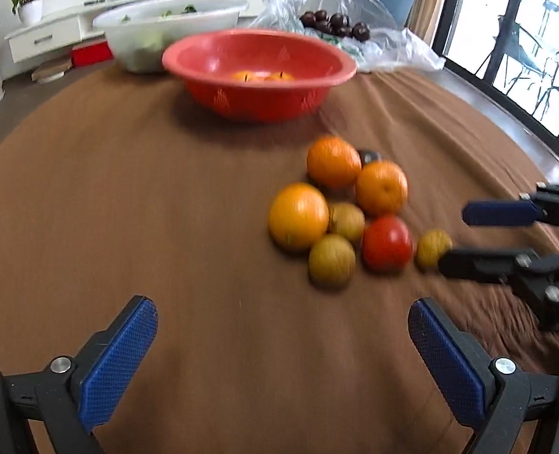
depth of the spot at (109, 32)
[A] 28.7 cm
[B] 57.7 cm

[A]

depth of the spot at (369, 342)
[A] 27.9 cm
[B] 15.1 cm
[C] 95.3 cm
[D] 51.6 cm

[B]

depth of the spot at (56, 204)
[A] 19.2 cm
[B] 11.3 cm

[A]

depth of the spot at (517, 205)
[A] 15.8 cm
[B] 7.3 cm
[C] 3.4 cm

[A]

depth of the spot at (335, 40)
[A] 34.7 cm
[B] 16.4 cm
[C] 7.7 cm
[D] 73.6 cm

[A]

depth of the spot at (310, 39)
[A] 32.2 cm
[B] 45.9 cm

[A]

